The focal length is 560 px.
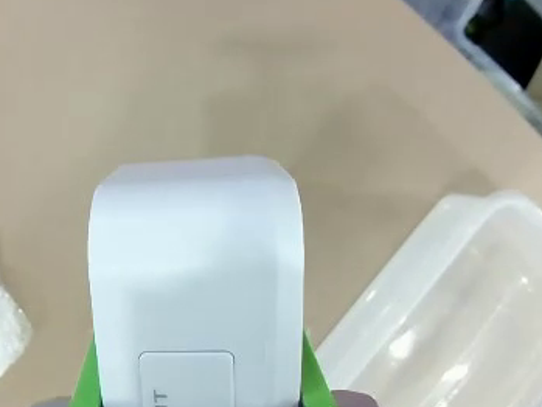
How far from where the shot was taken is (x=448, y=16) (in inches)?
55.32

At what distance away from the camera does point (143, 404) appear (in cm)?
11.2

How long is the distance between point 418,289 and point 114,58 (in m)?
0.297

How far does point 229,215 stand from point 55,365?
434mm

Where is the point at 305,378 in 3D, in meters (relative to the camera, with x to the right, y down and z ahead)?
(0.008, 0.040, 0.125)

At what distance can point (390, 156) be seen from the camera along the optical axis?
1.626 ft

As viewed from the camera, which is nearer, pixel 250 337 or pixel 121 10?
pixel 250 337

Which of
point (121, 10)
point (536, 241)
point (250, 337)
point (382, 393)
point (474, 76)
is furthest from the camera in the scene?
point (382, 393)

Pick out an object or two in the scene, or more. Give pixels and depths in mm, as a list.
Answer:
- smooth clock (194,347): 110 mm

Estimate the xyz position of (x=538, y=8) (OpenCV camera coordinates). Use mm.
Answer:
(775, -544, 1434)

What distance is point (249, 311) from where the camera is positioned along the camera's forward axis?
0.362 feet

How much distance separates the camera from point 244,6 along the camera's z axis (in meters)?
0.444

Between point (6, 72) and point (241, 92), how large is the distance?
19.3 cm

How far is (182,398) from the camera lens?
11.2 cm

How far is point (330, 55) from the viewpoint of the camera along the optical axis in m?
0.466

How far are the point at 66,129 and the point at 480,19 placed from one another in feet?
4.099

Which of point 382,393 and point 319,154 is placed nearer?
point 319,154

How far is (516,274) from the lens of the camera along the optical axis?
1.806 ft
